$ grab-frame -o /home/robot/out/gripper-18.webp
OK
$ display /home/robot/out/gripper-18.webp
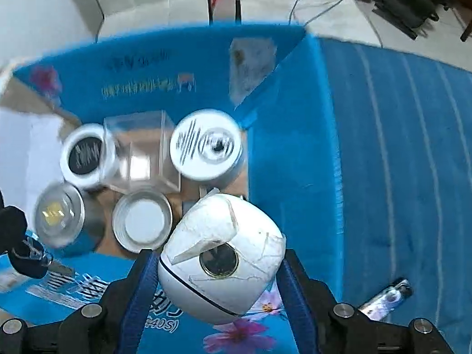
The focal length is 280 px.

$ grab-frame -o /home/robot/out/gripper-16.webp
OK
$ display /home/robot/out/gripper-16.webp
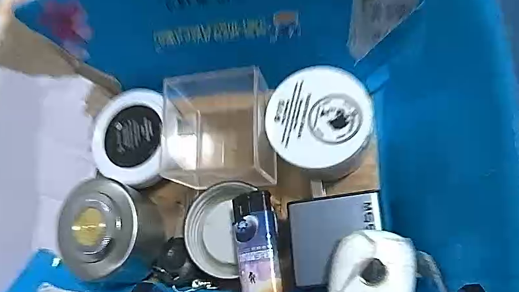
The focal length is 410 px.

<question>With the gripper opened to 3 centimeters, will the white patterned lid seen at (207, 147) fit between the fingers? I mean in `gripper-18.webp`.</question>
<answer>no</answer>
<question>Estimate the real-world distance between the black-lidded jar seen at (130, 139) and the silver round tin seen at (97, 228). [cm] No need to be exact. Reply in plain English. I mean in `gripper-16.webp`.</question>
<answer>Somewhere around 8 centimeters.</answer>
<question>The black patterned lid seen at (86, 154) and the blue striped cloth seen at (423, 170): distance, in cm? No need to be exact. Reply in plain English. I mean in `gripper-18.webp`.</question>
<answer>Around 38 centimeters.</answer>
